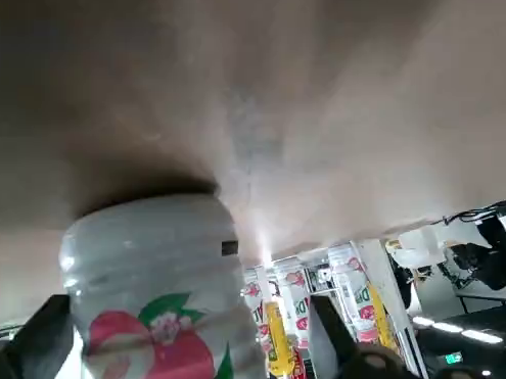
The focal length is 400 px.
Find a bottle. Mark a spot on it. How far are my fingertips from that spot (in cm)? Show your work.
Where the fingertips would meet: at (194, 300), depth ~ 15.6 cm
Bottle: at (153, 273), depth ~ 11.4 cm
Ahead = object depth - fingertip depth = 11.4 - 15.6 = -4.2 cm
Right of the fingertips ~ -0.9 cm
Down from the fingertips ~ -2.2 cm
Distance = sqrt(ahead**2 + right**2 + down**2) = sqrt((-4.2)**2 + (-0.9)**2 + (-2.2)**2) = 4.8 cm
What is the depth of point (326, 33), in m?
0.062
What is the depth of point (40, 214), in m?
0.125
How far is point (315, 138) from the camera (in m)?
0.113
